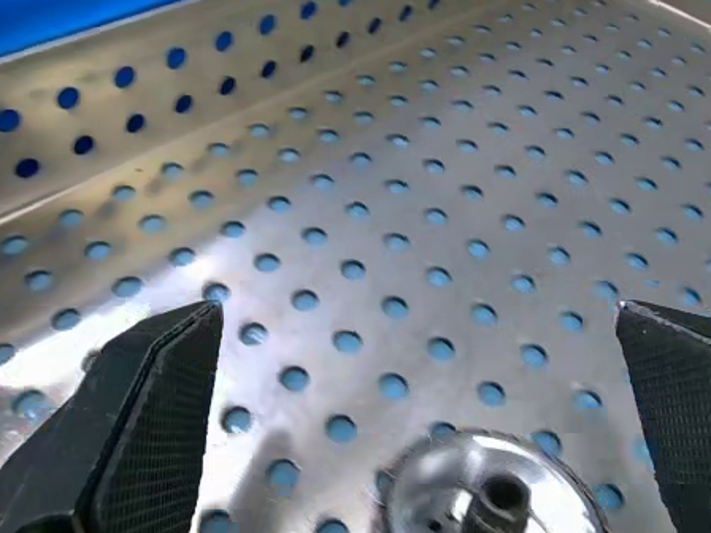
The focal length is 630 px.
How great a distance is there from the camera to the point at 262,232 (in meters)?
0.168

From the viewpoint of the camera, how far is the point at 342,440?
0.133 m

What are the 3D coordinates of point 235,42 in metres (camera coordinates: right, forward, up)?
(-0.035, 0.182, 0.066)

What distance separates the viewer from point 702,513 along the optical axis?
0.258 feet

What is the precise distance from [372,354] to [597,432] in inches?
2.06

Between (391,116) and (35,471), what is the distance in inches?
6.52

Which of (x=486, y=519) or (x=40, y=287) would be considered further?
(x=40, y=287)

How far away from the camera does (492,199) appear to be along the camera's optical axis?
0.601ft

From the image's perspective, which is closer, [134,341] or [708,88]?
[134,341]

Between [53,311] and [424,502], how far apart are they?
3.89 inches

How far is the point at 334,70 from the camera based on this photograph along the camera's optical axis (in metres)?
0.216

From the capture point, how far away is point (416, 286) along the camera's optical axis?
0.527 feet

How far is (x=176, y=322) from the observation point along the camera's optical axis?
0.286 ft

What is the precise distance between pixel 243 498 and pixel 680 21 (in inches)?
10.12

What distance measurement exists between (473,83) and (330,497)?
153 mm

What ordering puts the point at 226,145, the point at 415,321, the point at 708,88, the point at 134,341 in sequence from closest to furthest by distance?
the point at 134,341, the point at 415,321, the point at 226,145, the point at 708,88

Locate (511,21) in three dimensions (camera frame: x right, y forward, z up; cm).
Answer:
(6.3, 25.0, 9.9)

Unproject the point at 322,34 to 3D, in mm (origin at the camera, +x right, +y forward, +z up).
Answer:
(-11, 204, 76)

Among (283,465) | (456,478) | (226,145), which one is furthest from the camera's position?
(226,145)

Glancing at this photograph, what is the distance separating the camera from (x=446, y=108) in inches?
8.24

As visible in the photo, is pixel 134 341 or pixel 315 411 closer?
pixel 134 341

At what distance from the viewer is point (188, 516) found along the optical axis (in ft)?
0.268

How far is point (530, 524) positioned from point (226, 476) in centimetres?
6.0
